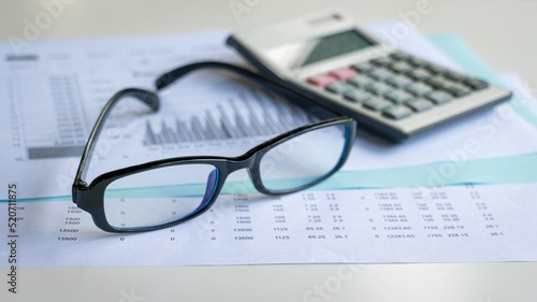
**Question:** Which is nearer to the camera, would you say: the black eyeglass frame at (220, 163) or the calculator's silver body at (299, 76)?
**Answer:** The black eyeglass frame

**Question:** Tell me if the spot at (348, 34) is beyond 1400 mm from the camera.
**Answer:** No

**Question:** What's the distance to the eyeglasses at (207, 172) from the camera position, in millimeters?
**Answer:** 464 mm

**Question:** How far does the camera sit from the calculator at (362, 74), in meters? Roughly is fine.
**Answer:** 0.57 m

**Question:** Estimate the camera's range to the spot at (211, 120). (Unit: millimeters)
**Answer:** 545 mm

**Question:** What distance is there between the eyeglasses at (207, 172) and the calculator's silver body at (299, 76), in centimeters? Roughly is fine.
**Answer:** 12 cm

